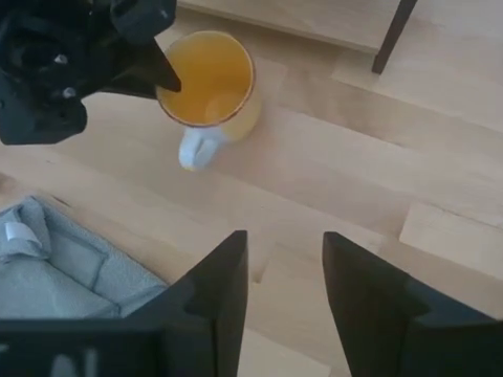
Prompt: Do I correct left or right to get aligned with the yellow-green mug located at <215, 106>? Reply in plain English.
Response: To center on the yellow-green mug located at <215, 106>, the arm must translate left.

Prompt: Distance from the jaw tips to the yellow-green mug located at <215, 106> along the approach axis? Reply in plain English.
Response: The gripper's remaining advance to be level with the yellow-green mug located at <215, 106> is 267 mm.

